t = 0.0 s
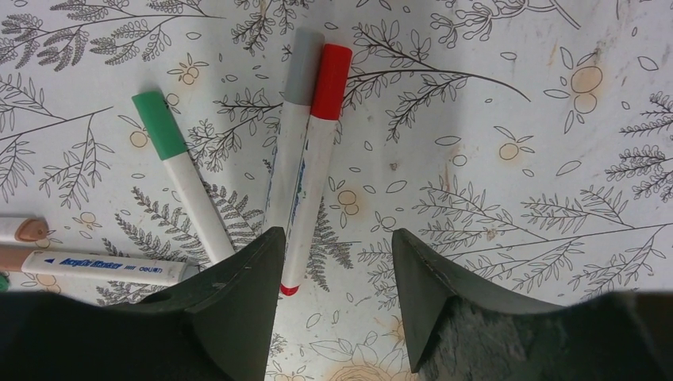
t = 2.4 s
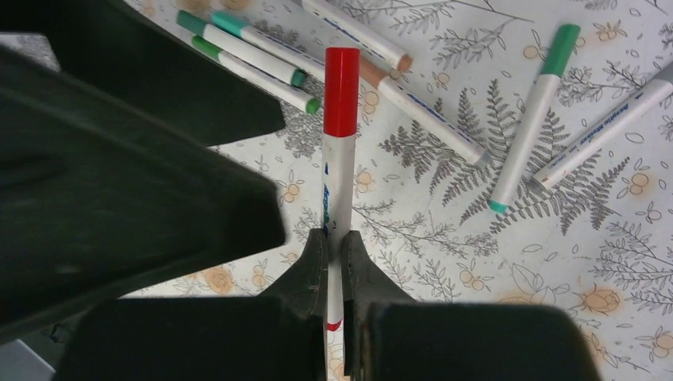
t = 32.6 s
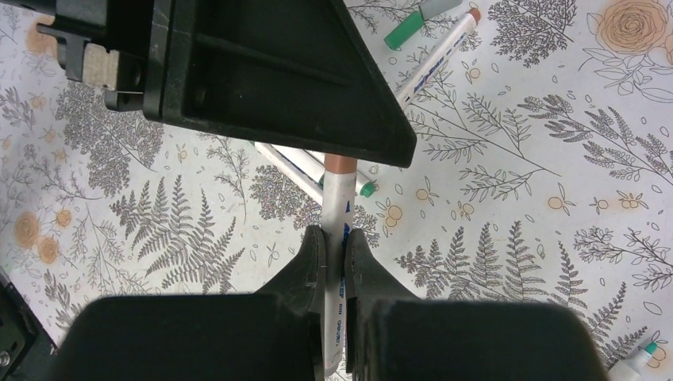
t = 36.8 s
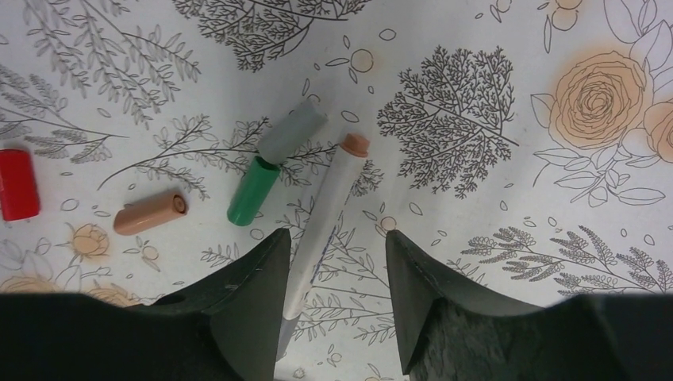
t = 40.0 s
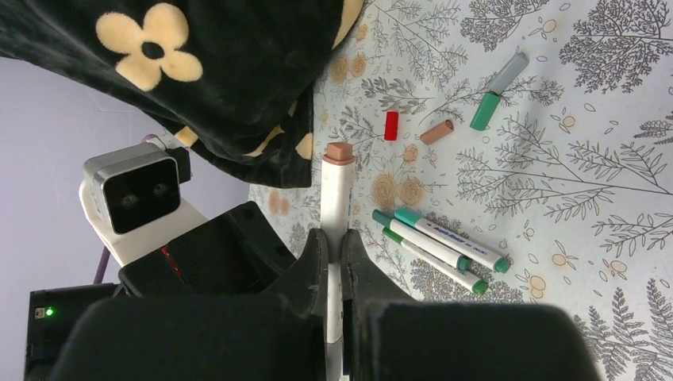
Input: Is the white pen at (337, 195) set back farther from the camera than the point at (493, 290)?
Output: no
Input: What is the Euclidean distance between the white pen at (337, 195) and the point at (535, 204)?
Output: 19.0 centimetres
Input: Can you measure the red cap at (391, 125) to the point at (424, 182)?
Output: 7.3 centimetres
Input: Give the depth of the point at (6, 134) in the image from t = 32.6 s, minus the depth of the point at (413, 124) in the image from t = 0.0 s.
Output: 23.4 centimetres
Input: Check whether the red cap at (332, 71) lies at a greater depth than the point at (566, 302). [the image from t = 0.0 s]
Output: no
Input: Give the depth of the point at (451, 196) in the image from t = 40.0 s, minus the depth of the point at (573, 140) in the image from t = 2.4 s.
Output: 9.1 centimetres
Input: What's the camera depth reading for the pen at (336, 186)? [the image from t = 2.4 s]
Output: 13.1 centimetres
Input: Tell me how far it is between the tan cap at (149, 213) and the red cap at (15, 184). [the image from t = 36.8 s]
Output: 6.1 centimetres
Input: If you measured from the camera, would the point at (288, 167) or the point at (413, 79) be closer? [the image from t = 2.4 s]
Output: the point at (413, 79)
